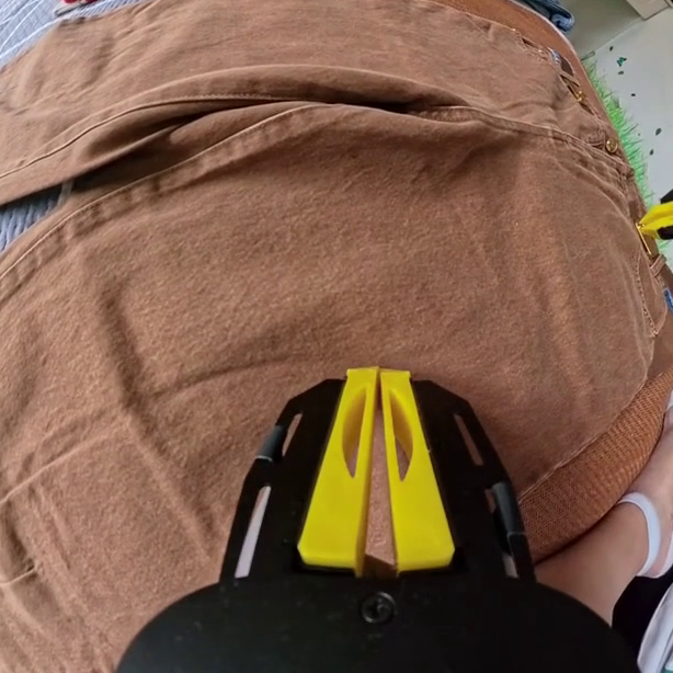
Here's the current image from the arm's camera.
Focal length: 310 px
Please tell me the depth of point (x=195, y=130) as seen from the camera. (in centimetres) Roughly 28.7 cm from the viewpoint.
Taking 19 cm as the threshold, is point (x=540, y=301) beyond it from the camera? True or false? True
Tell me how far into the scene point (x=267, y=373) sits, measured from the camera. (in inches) Point (x=267, y=373) sits about 12.3 in away.
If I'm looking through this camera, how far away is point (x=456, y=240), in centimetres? It's roughly 37.9 cm from the lens.
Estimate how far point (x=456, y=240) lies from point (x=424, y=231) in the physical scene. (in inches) 1.8 in
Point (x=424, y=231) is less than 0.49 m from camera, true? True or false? True
